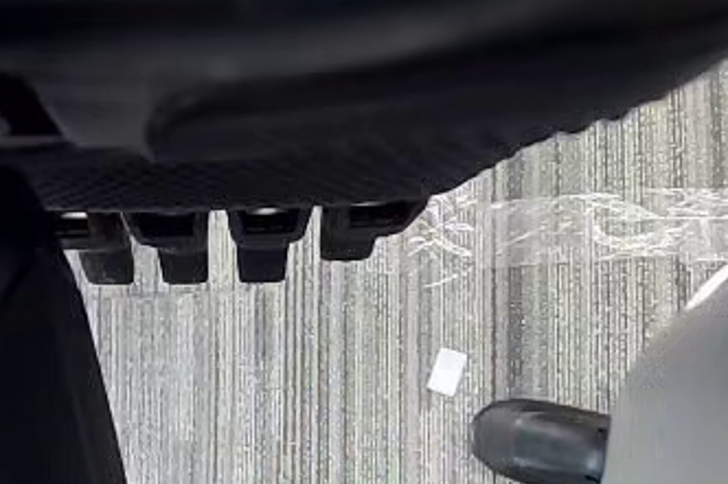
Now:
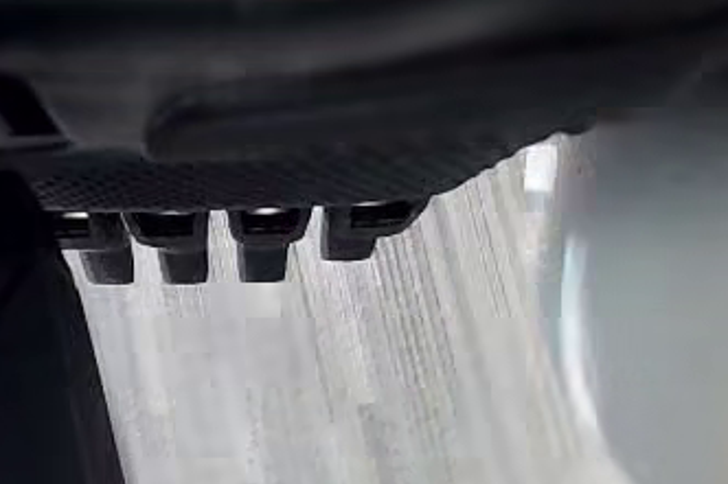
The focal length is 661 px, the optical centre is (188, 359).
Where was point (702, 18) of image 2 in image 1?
on the gripper
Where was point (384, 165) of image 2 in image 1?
on the gripper
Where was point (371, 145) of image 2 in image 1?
on the gripper
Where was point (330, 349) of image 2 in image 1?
out of view
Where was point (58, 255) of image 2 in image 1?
on the gripper
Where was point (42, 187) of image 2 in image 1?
on the gripper
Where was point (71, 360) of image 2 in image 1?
on the gripper
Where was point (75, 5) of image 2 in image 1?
on the gripper
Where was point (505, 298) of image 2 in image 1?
out of view
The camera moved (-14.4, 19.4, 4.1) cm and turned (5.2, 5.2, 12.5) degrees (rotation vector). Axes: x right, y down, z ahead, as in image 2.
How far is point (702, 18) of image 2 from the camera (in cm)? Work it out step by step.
Same point in image 1: it moves with the camera, so can't triangulate
Depth by eye: about 5.3 cm
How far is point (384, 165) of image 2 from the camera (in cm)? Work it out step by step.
Same point in image 1: it moves with the camera, so can't triangulate
Depth by eye: about 7.2 cm
